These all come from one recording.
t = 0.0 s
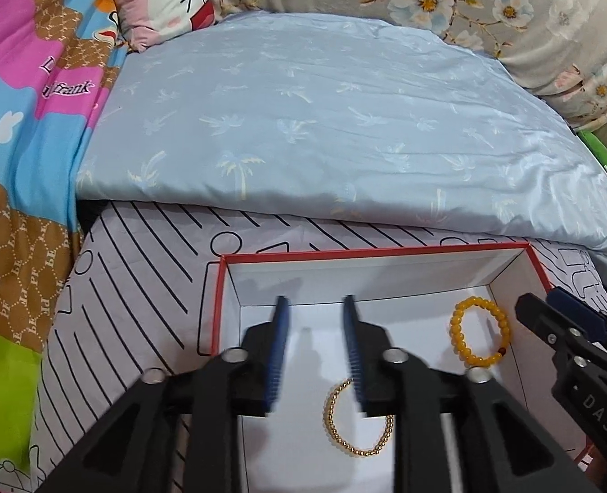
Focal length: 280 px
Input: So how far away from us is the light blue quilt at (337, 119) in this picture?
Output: About 11.3 in.
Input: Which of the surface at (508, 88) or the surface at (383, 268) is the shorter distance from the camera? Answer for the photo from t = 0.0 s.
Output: The surface at (383, 268).
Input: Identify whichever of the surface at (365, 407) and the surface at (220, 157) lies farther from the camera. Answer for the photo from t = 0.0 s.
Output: The surface at (220, 157).
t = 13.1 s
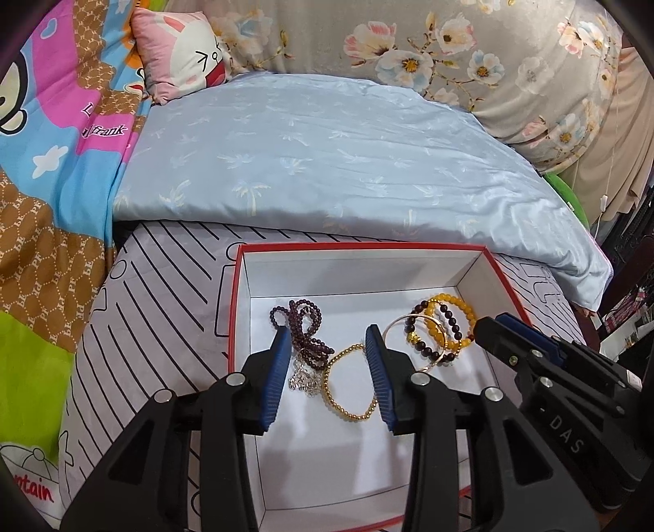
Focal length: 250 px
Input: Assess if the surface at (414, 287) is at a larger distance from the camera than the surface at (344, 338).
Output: Yes.
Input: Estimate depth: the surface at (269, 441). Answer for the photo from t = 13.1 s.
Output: About 5.5 in.
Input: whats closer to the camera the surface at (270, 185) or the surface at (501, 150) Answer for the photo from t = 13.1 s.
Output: The surface at (270, 185).
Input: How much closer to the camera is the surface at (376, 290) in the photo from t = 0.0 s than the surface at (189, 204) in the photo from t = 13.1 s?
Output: 1.7 in.
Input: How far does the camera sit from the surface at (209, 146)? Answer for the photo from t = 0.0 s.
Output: About 9.4 in.
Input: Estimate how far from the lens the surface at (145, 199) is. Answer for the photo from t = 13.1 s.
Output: About 8.9 in.
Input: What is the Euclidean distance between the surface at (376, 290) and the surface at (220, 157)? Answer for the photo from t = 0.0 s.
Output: About 6.8 in.
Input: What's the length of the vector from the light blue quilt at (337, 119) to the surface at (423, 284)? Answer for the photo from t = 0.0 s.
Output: About 8.0 in.
